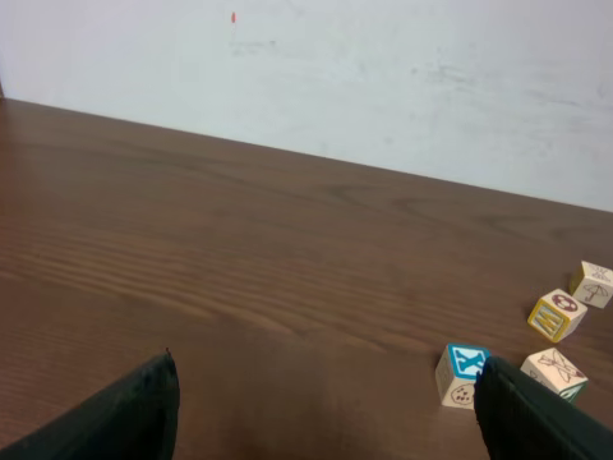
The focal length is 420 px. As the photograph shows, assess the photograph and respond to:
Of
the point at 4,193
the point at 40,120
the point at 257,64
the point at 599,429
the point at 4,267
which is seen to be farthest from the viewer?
the point at 40,120

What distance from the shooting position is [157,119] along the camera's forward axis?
0.629m

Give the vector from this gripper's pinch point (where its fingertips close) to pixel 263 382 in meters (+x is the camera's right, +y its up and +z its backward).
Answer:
(-0.033, -0.069, -0.187)

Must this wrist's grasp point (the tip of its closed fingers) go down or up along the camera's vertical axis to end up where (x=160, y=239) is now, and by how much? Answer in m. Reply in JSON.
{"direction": "up", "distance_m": 0.025}

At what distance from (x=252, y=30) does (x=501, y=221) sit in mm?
402

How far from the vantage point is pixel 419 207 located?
1.695 feet

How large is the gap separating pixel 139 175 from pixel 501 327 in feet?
1.393

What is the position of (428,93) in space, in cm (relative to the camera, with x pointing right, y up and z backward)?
(16.1, 17.9, -53.7)

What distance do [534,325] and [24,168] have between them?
561 millimetres

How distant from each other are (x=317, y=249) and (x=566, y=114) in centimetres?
38.1

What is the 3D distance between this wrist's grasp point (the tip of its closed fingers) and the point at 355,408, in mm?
199

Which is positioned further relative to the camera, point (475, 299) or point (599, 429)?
point (475, 299)

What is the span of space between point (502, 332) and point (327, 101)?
1.216 feet

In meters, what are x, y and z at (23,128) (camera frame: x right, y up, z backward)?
(-0.381, 0.137, -0.575)

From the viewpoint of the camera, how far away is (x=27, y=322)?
0.303 metres

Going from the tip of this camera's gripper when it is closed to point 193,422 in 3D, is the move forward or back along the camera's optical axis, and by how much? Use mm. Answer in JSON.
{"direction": "forward", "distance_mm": 159}

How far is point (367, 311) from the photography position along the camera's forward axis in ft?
1.155

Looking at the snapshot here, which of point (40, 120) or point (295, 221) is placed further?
point (40, 120)

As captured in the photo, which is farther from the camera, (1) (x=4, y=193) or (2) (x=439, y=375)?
(1) (x=4, y=193)

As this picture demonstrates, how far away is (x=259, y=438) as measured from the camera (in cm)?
24.9

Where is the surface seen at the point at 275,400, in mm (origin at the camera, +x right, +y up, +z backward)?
(-20, -112, -272)

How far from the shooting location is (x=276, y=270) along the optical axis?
1.258ft

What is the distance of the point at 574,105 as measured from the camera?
51.0 centimetres

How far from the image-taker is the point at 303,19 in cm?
51.9

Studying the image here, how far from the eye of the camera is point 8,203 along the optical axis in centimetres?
42.4

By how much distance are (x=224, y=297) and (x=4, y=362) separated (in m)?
0.149

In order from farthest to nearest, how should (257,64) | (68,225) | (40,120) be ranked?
(40,120), (257,64), (68,225)
